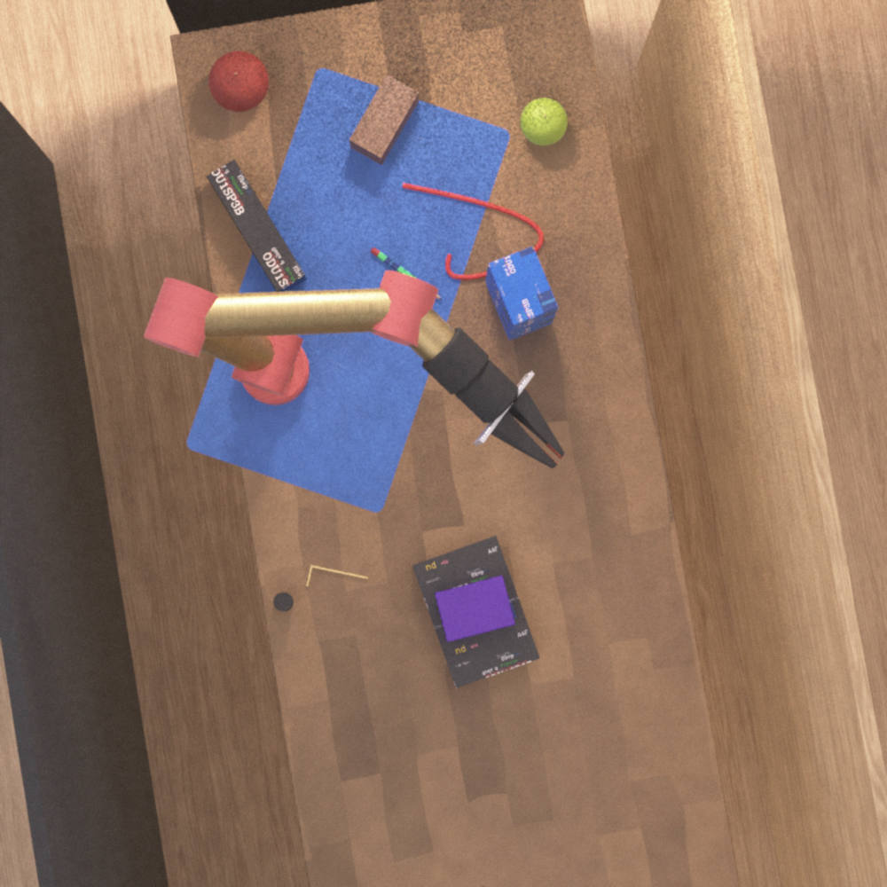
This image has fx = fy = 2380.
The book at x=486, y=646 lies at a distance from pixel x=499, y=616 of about 0.05 metres.
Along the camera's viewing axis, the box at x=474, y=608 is 3.24 metres out.
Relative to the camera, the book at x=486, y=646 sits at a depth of 3.27 metres.
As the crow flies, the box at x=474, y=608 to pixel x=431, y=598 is 0.07 metres.
